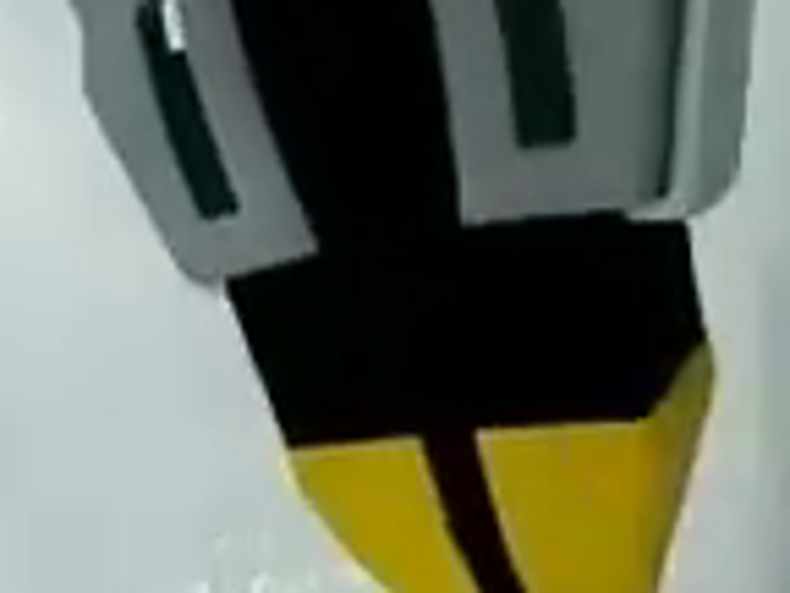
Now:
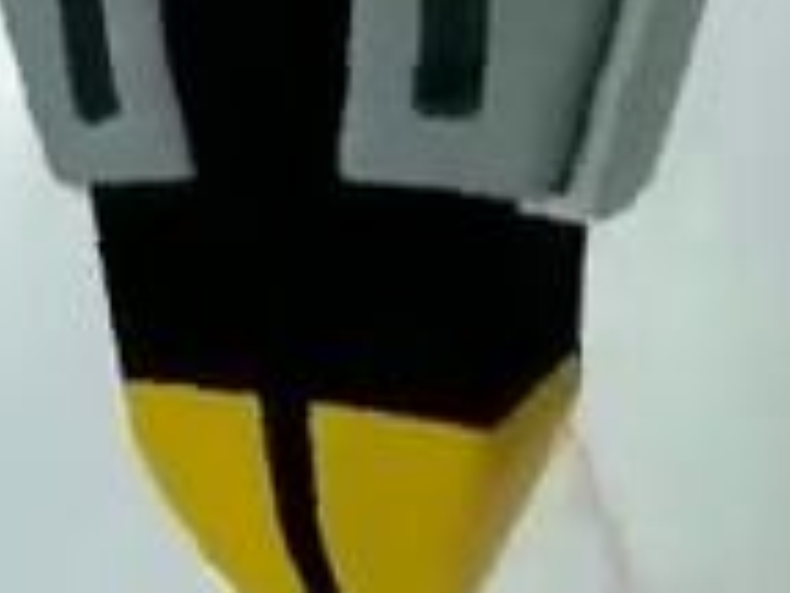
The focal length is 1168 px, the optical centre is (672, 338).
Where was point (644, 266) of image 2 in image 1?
hidden
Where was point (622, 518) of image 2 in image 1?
hidden
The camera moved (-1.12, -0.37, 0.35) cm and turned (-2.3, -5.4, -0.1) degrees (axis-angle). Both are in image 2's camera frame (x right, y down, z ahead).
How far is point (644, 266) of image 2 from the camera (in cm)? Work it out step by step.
Match in image 1: hidden, so can't triangulate
Estimated depth ≈ 28.0 cm
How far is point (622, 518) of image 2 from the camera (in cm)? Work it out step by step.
Match in image 1: hidden, so can't triangulate
Estimated depth ≈ 24.3 cm
